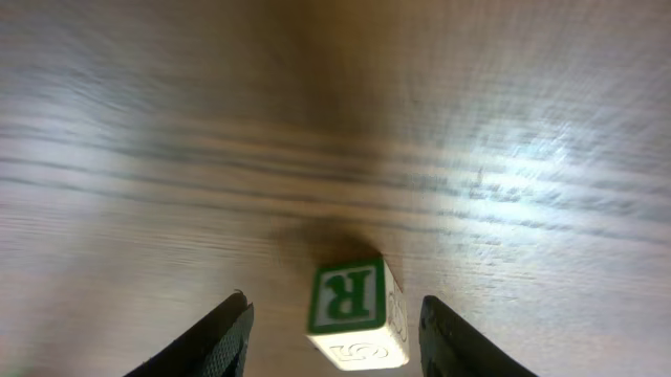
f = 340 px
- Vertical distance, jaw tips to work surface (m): 0.04
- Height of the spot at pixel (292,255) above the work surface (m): 0.00
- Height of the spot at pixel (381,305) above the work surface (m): 0.02
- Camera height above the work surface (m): 0.09
